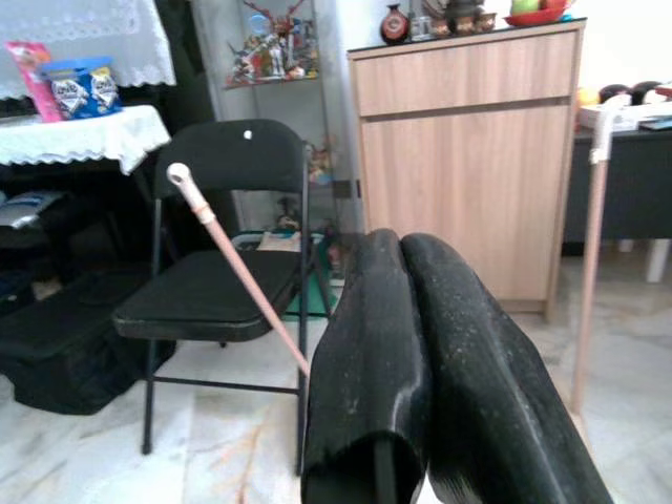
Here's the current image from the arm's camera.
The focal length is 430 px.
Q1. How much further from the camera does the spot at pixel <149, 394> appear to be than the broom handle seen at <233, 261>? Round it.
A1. 0.33 metres

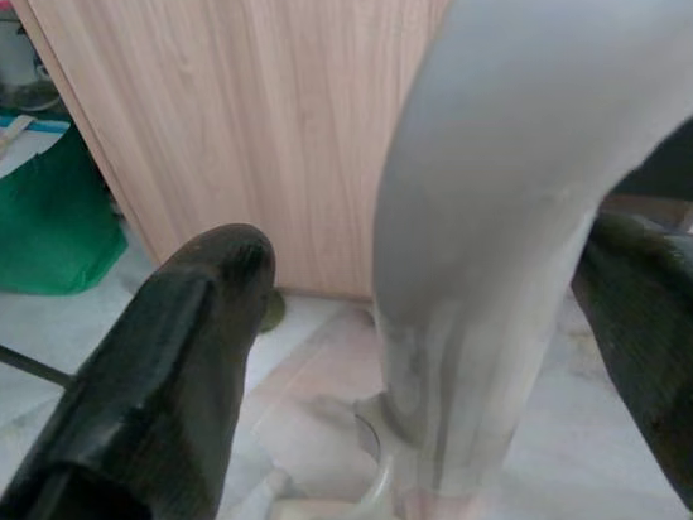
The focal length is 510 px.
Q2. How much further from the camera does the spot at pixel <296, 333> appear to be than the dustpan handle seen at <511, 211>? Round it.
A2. 0.85 metres

